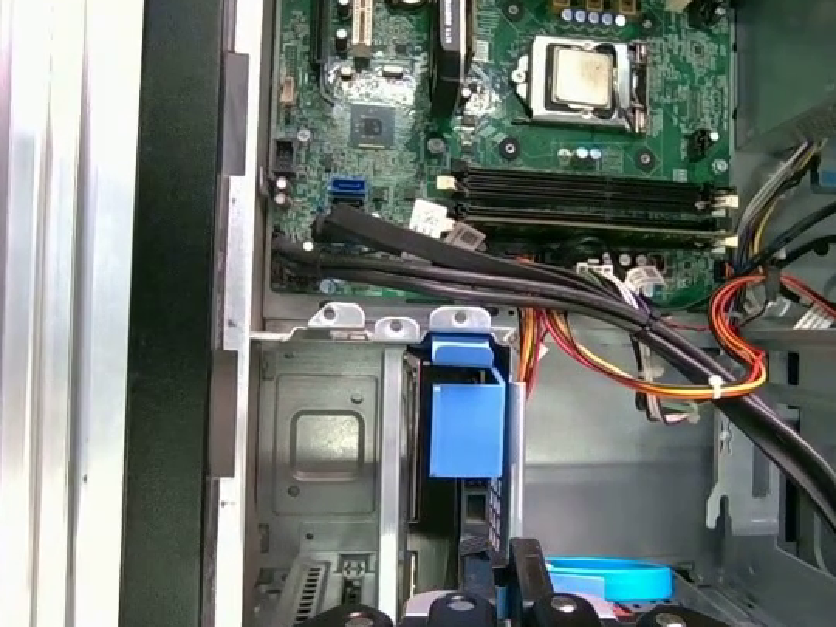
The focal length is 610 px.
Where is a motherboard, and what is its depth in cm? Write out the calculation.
Pixel: (528, 95)
Edges: (273, 123), (731, 123)
Span in the image = 731 - 273 = 458 px
Physical span ≈ 24.7 cm
Depth = focal length * physical span / span in the image = 610 * 24.7 / 458 = 32.9 cm
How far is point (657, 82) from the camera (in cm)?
33.3
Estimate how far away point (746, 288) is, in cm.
31.5
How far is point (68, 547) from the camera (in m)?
0.304
